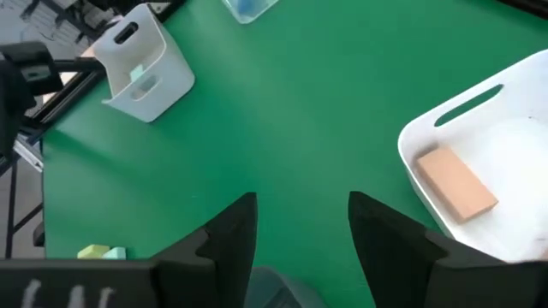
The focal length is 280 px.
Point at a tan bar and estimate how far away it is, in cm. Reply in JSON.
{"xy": [455, 183], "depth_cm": 22.9}
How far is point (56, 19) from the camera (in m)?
2.108
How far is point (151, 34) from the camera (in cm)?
54.1
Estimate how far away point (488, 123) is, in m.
0.250
